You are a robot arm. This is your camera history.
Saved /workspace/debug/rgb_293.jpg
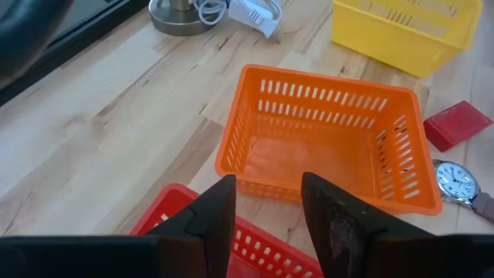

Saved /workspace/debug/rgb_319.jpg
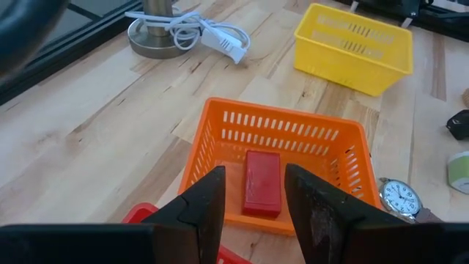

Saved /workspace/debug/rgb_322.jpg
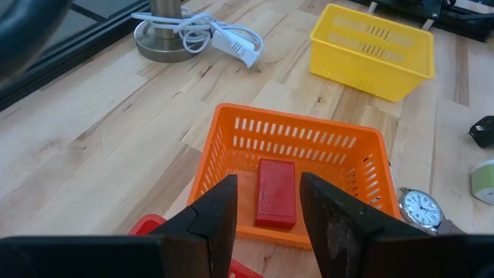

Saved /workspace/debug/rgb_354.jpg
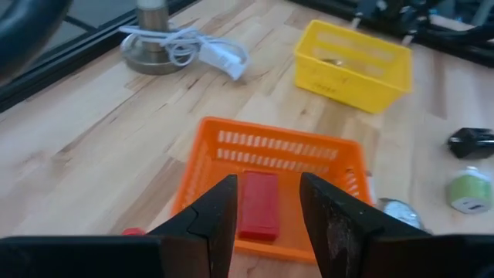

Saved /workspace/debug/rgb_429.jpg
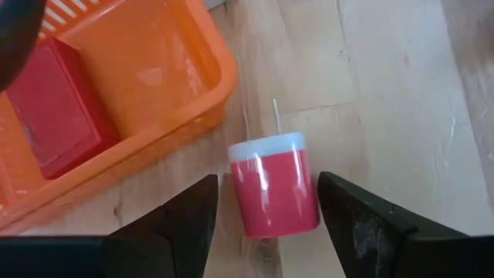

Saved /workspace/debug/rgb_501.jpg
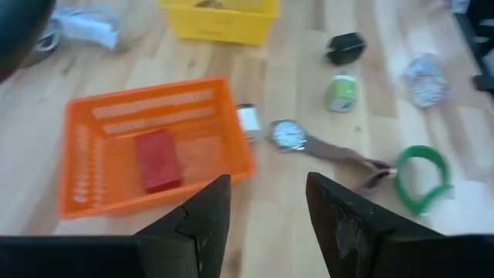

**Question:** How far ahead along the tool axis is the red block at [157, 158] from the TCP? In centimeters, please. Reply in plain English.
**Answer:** The fingertips would draw level with the red block at [157, 158] after a forward move of 13.4 cm.

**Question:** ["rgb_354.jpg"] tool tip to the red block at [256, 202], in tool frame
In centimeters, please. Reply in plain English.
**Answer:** In the tool frame, the red block at [256, 202] is offset from the fingertips by 0.3 cm left, 7.7 cm down and 10.2 cm forward.

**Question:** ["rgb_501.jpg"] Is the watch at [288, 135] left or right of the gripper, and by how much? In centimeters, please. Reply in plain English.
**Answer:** The TCP must translate sideways to align with the watch at [288, 135], by 3.6 cm right.

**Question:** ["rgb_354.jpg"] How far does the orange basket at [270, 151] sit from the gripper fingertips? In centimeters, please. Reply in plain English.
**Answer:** The distance from the fingertips to the orange basket at [270, 151] is 14.8 cm.

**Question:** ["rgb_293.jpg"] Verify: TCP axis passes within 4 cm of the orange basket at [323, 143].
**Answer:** No.

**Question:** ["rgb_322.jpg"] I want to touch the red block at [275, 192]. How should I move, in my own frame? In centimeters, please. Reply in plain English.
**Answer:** Getting the fingertips onto the red block at [275, 192] requires moving 1.4 cm right, 6.6 cm down and 10.1 cm forward.

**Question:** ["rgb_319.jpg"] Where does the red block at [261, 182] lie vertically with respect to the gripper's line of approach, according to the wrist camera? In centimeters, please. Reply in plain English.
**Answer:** The up/down move of the end effector in its own frame that lines it up with the red block at [261, 182] is 6.6 cm down.

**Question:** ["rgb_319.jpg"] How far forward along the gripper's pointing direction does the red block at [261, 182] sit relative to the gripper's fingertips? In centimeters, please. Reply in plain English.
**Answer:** The fingertips would draw level with the red block at [261, 182] after a forward move of 10.1 cm.

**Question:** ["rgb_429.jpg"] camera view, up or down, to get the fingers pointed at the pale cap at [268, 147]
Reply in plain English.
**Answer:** Seen from the hand camera, aiming at the pale cap at [268, 147] calls for a shift up.

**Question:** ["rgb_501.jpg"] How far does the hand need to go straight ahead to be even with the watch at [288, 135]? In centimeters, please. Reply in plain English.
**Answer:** The fingertips would draw level with the watch at [288, 135] after a forward move of 17.8 cm.

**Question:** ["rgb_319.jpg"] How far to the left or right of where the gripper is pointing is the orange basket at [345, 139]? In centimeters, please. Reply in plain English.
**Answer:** Lining my fingers up with the orange basket at [345, 139] takes a sideways move of 10.0 cm right.

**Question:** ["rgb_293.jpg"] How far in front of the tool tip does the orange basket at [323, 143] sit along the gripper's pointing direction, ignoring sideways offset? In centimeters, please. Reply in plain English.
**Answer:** Measured along the approach axis, the fingertips are short of the orange basket at [323, 143] by 14.1 cm.

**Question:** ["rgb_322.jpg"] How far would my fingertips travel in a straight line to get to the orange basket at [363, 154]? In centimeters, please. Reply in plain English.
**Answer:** From the fingertips, the distance to the orange basket at [363, 154] comes to 16.4 cm.

